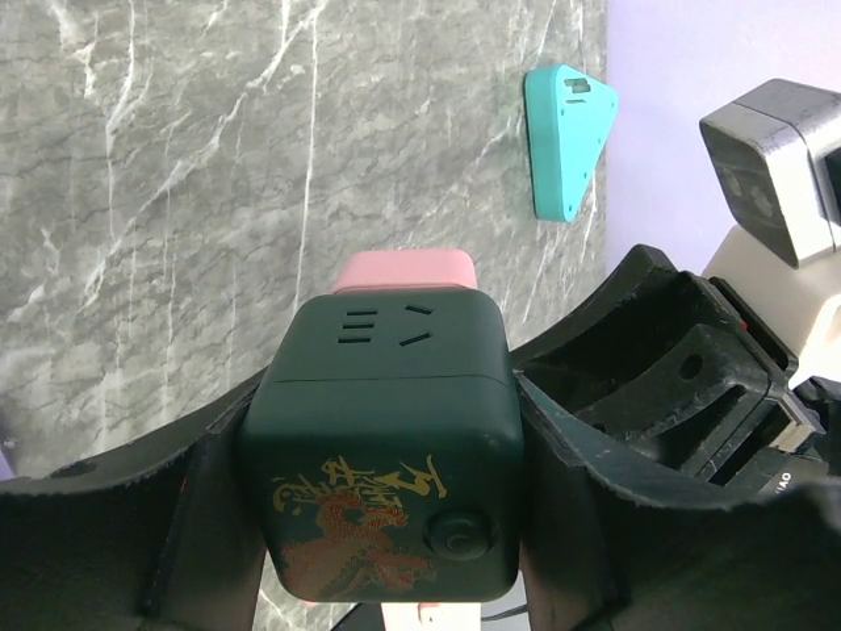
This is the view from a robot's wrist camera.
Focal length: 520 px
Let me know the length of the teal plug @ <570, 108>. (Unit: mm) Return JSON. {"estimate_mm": 129}
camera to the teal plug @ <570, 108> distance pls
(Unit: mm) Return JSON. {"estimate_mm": 439}
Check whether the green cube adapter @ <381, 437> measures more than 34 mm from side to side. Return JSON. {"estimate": true}
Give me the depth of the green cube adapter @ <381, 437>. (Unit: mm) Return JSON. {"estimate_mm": 96}
